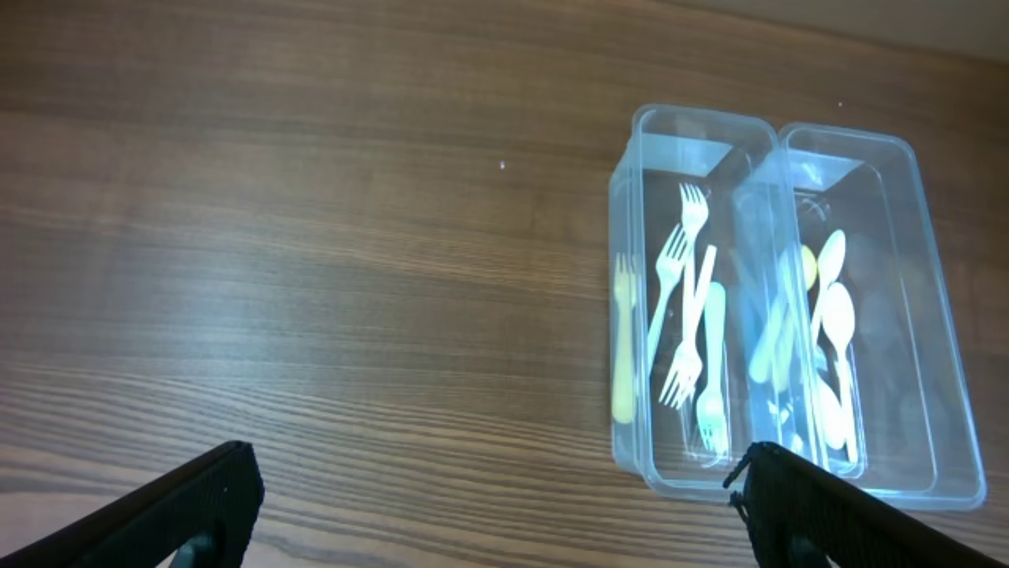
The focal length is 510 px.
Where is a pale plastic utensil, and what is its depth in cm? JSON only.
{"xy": [839, 308], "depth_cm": 50.2}
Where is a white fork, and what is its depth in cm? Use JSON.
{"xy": [670, 261], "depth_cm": 50.6}
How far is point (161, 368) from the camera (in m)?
0.423
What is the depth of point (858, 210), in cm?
51.4
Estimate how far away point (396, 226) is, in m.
0.485
